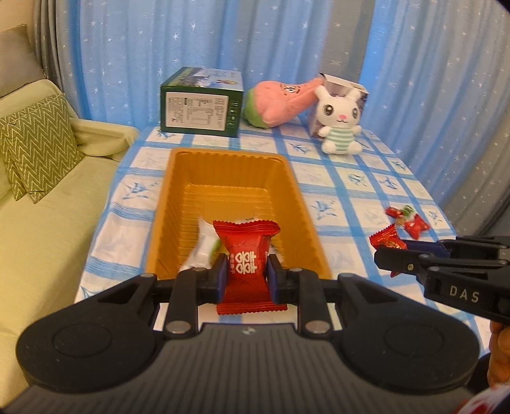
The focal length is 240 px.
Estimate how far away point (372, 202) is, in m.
0.490
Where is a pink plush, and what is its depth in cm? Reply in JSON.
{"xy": [273, 102], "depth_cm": 59.6}
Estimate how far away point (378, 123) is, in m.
0.834
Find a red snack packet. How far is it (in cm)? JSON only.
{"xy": [247, 240], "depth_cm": 14.6}
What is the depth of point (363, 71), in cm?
73.5
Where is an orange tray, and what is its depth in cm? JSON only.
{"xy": [211, 184], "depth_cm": 44.4}
